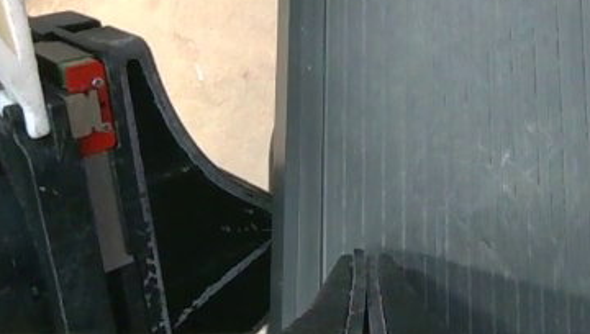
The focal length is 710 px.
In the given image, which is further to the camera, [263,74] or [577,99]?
[263,74]

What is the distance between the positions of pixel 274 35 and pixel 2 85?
0.555 feet

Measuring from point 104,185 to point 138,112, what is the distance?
22 mm

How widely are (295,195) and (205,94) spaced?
16.4 cm

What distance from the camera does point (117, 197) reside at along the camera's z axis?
0.167m

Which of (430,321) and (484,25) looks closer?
(430,321)

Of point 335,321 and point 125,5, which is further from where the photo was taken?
point 125,5

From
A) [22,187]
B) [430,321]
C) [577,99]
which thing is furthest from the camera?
[22,187]

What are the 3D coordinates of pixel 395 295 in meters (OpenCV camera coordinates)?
(0.016, 0.020, 0.116)

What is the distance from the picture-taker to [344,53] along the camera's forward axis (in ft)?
0.536

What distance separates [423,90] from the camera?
152mm

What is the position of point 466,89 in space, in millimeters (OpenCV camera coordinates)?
(36, -16, 147)

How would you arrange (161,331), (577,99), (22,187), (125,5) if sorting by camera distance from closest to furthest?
(577,99) < (22,187) < (161,331) < (125,5)

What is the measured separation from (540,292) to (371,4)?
72 millimetres

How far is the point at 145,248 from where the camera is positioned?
175mm

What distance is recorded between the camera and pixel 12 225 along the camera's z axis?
16.2 cm

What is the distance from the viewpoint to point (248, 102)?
1.017ft

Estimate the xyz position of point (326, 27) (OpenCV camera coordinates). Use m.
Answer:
(0.008, -0.033, 0.166)

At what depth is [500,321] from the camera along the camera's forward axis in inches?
5.57

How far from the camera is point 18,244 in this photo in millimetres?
162

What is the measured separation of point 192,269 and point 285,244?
43 mm

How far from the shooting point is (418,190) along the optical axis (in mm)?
152

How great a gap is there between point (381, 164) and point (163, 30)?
21.1cm
